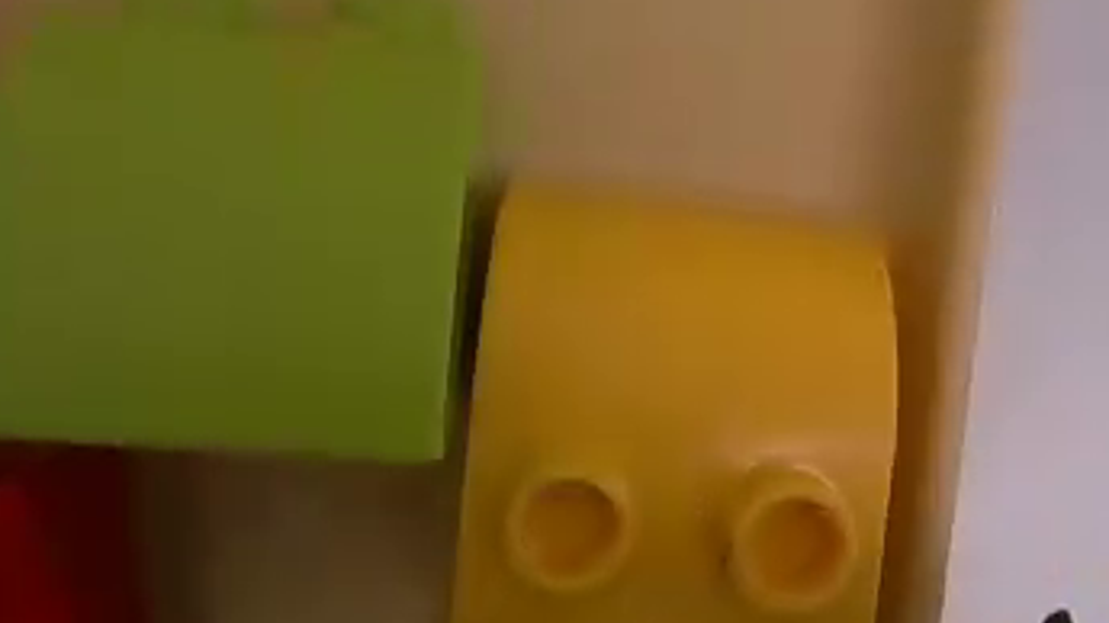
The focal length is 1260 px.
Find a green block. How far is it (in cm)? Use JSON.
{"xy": [197, 236], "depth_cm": 8.1}
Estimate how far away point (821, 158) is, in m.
0.114
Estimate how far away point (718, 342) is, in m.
0.094
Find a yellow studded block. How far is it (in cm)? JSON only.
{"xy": [683, 380], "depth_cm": 9.2}
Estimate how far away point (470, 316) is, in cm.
9.5
